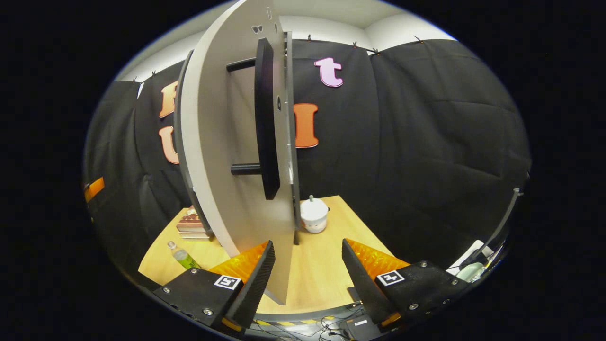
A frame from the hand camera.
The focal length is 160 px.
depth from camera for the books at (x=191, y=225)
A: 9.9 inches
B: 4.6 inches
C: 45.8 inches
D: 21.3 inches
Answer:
D
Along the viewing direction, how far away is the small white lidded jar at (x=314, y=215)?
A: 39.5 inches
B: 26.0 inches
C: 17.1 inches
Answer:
B
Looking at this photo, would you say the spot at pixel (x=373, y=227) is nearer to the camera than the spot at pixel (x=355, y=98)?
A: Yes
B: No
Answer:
B
